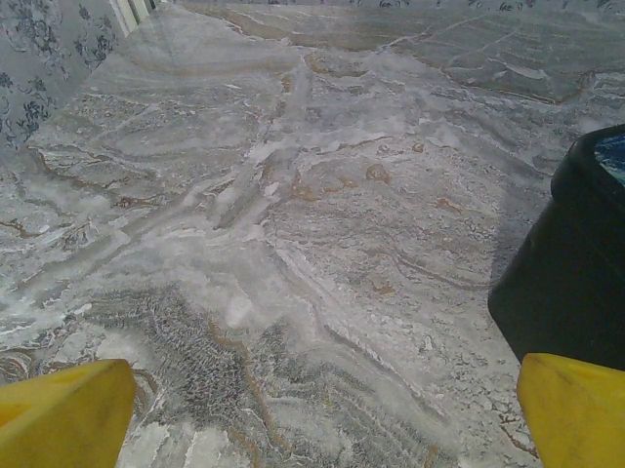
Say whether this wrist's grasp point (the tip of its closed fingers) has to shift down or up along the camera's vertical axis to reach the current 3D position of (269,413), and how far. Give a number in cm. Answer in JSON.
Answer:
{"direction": "down", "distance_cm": 3.3}

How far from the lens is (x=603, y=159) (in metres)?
0.098

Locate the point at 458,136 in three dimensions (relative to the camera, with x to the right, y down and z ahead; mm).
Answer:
(91, -60, 234)

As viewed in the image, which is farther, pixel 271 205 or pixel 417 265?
pixel 271 205

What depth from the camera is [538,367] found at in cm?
8.5

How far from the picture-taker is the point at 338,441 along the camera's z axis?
0.136m

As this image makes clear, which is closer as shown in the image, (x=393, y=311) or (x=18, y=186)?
(x=393, y=311)

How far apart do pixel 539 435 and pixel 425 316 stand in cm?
7.9

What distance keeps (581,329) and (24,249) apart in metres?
0.247

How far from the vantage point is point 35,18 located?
308 mm

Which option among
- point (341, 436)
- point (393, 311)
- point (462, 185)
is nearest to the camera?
point (341, 436)

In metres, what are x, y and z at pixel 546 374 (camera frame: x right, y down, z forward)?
(0.051, 0.031, 0.082)

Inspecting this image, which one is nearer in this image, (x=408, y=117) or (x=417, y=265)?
(x=417, y=265)

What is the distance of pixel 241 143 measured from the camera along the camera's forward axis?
24.3cm

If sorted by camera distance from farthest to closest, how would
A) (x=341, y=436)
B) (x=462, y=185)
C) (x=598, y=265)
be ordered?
(x=462, y=185) → (x=341, y=436) → (x=598, y=265)

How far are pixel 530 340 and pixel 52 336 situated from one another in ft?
0.645

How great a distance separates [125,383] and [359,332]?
0.317 feet

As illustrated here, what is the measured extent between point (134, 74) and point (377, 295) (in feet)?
0.876

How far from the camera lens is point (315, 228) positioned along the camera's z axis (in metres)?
0.197

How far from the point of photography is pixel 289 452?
0.443 ft

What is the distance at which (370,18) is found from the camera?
345mm

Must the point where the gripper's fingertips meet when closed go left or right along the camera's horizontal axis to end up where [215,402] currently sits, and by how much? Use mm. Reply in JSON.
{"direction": "left", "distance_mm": 39}

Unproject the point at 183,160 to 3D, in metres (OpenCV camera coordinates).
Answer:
(-0.078, -0.045, 0.235)

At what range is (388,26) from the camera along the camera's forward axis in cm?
33.2

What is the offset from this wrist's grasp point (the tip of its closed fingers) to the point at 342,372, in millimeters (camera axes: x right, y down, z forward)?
(11, 20, 58)

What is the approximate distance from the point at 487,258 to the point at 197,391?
0.460ft

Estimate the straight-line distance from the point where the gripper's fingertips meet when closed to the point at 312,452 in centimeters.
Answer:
6.0
